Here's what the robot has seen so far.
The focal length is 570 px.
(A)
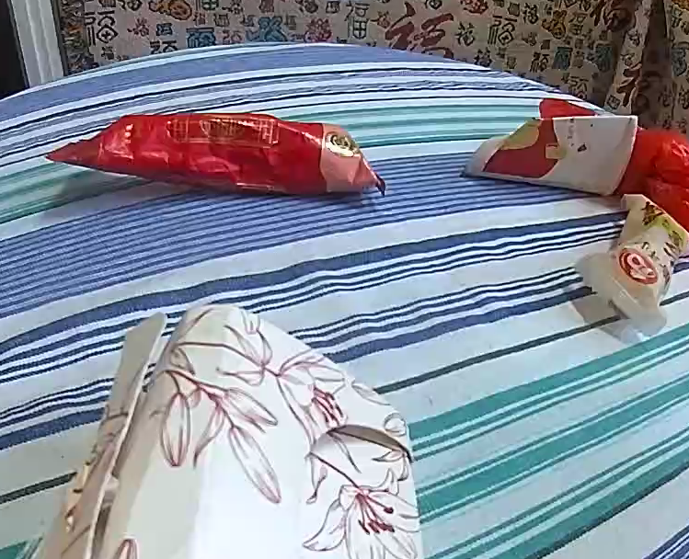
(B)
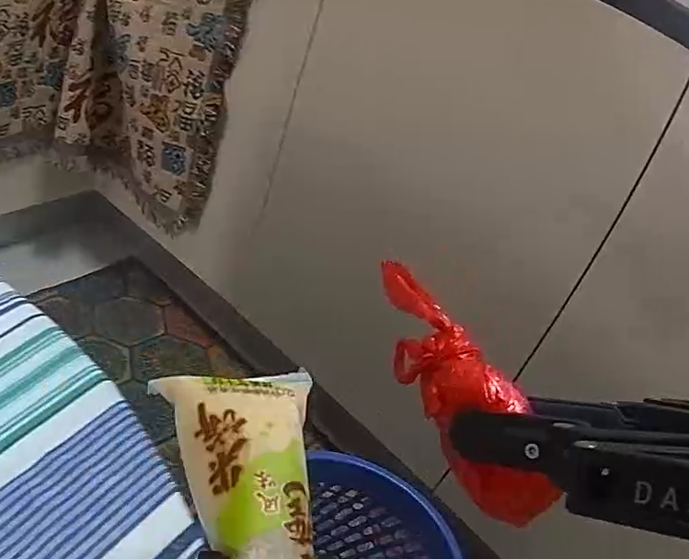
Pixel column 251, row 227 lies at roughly 33.4 inches from the camera.
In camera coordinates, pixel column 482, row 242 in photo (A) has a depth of 8.9 inches.
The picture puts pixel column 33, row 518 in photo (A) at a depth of 4.4 inches.
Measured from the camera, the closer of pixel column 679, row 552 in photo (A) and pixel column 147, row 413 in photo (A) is pixel column 147, row 413 in photo (A).
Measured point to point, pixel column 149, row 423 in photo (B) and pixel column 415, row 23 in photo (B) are 26.5 inches apart.
